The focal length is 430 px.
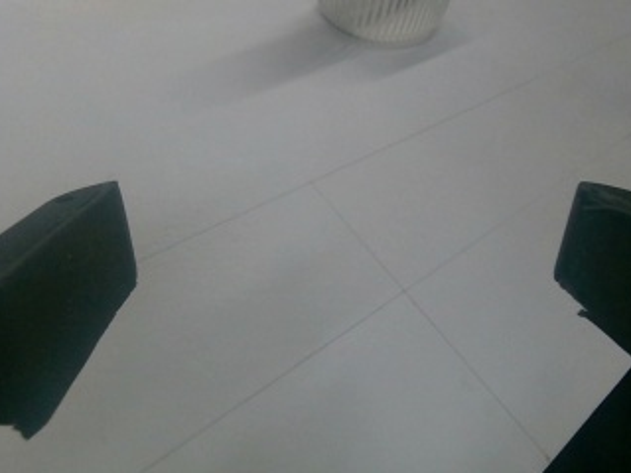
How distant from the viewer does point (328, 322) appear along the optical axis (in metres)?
0.229

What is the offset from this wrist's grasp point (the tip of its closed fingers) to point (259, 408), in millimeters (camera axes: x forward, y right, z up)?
(91, -31, -85)

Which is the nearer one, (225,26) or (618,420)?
(618,420)

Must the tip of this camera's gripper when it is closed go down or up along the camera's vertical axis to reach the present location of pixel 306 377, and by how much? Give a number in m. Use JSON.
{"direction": "down", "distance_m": 0.074}

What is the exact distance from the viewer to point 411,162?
0.306 metres

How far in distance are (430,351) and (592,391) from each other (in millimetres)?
92

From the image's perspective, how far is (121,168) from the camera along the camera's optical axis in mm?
262

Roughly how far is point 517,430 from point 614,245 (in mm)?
176

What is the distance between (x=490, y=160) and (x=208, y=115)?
20.9 centimetres

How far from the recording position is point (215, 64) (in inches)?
13.09

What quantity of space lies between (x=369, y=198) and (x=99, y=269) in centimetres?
22.1

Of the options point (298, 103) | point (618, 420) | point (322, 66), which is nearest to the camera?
point (618, 420)

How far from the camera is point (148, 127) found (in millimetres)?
285

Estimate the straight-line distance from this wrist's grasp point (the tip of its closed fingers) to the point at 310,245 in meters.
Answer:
0.147

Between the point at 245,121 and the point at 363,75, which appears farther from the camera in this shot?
the point at 363,75

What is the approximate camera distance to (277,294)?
233 millimetres

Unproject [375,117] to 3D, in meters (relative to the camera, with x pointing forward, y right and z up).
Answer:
(0.327, 0.046, 0.091)

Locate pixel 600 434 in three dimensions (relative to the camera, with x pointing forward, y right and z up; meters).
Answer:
(0.217, 0.146, -0.102)

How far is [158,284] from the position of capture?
0.737 ft

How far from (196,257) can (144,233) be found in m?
0.033

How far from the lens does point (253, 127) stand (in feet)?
0.988

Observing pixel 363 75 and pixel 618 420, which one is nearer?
pixel 618 420

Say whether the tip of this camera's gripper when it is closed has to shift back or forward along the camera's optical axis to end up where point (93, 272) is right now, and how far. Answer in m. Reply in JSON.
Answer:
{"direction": "back", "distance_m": 0.035}

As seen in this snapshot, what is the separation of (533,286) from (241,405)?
0.187 meters

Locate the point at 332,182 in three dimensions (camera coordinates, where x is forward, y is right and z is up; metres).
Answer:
(0.284, 0.011, 0.036)

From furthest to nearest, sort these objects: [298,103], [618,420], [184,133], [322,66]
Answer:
1. [322,66]
2. [298,103]
3. [184,133]
4. [618,420]

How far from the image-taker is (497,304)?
25.1 cm
